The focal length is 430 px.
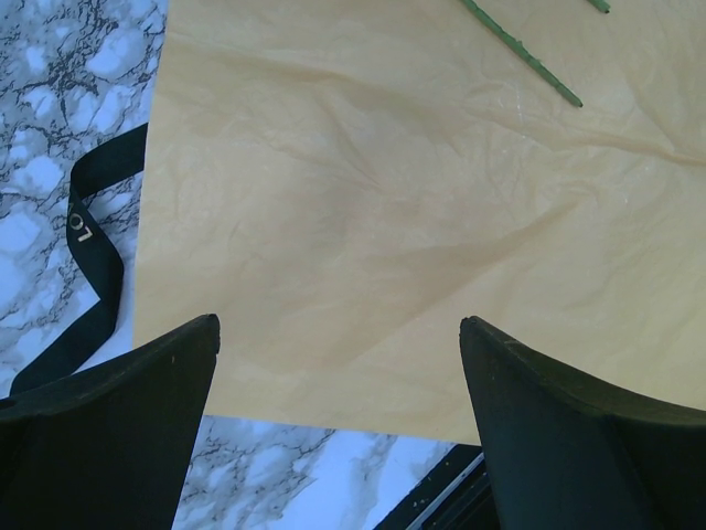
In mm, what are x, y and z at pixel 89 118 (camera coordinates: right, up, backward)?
(-169, 96, -271)

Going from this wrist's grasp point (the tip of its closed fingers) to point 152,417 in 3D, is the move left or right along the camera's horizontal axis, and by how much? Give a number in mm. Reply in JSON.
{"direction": "left", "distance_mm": 42}

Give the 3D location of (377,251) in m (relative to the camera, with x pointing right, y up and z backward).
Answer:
(0.016, 0.014, -0.308)

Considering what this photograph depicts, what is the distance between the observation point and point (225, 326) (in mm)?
310

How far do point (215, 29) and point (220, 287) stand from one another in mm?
166

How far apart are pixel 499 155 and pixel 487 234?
56 mm

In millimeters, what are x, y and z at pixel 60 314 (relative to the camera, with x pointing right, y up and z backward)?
(-205, -30, -297)

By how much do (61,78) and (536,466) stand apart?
323mm

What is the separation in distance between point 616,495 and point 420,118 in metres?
0.26

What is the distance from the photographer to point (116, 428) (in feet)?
0.28

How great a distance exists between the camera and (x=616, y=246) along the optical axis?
32.5 cm

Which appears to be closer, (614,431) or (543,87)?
(614,431)

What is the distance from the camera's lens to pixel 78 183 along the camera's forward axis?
268mm

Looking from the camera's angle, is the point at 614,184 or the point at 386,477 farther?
the point at 386,477

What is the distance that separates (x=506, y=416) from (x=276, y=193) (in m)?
0.23

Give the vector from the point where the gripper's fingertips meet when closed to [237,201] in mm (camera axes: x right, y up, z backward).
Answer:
(-73, 65, -142)

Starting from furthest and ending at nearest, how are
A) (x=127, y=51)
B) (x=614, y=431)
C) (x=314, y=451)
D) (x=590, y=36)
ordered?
(x=314, y=451) → (x=590, y=36) → (x=127, y=51) → (x=614, y=431)

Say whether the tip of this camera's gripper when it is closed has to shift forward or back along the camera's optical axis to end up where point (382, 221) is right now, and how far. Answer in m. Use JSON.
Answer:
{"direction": "forward", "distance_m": 0.154}

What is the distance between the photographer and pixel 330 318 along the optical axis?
12.44 inches

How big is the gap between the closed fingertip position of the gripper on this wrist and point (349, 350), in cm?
17.9

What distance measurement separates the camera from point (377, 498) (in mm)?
358

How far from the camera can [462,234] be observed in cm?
31.1

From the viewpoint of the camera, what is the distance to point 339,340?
0.32 metres

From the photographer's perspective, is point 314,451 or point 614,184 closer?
point 614,184

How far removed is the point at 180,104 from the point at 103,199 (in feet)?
0.27

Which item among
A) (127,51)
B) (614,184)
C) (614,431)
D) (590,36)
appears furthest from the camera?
(614,184)

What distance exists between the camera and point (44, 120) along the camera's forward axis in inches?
10.58
